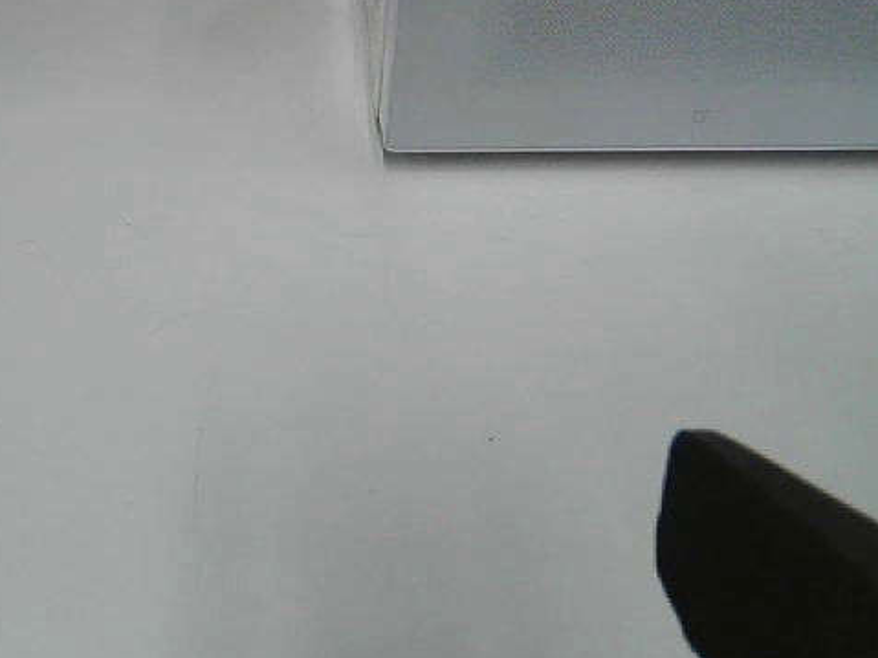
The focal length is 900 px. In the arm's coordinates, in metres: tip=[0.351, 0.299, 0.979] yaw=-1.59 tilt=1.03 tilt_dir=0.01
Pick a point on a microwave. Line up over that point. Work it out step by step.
Microwave: pixel (523, 35)
Where the gripper would land: below the picture
Error right in the picture ≈ 0.111 m
Error up in the picture ≈ 0.358 m
Picture right, in the arm's axes = (cos(yaw), sin(yaw)) = (cos(-1.59), sin(-1.59)) = (-0.019, -1.000)
Picture up, in the arm's axes = (-sin(yaw), cos(yaw)) = (1.000, -0.019)
Move = error right × picture right + error up × picture up = 0.111 × (-0.019, -1.000) + 0.358 × (1.000, -0.019) = (0.356, -0.118) m
Target = tip + move = (0.351, 0.299) + (0.356, -0.118) = (0.707, 0.181) m
Length of the move = √(0.356² + (-0.118)²) = 0.375 m
Lined up to begin with (within 0.02 m)? 0.375 ≥ 0.02, so no
